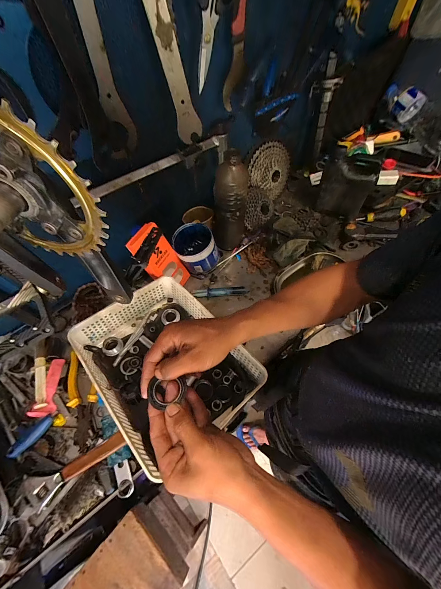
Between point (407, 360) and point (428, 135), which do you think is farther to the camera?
point (428, 135)

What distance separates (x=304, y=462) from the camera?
361 mm

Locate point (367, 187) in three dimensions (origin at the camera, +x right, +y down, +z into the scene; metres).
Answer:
(0.387, -0.282, 0.636)

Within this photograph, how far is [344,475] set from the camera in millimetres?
284

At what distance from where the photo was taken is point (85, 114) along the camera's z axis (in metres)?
0.365

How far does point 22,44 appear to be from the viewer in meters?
0.290

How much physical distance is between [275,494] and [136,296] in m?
0.435

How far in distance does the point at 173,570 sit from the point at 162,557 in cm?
4.7

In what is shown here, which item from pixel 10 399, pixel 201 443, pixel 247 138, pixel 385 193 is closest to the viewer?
pixel 201 443

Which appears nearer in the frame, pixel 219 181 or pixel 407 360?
pixel 407 360

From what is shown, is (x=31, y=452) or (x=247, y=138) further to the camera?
(x=247, y=138)

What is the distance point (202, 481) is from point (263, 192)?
2.332ft

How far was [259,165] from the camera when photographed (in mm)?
674

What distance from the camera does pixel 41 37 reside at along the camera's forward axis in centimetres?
29.0

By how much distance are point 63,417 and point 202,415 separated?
14.53 inches

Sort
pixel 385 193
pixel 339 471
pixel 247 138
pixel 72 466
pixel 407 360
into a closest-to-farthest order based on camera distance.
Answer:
pixel 407 360 < pixel 339 471 < pixel 72 466 < pixel 247 138 < pixel 385 193

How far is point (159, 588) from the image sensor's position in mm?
695

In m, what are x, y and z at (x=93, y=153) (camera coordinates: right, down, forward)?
(-0.214, -0.238, 0.408)

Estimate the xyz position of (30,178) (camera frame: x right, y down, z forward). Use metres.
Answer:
(-0.134, -0.082, 0.170)

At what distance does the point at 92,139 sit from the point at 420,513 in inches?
23.18

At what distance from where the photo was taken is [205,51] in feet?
1.331

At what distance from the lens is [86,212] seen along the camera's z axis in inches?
7.42

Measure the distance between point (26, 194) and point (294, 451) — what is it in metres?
0.459
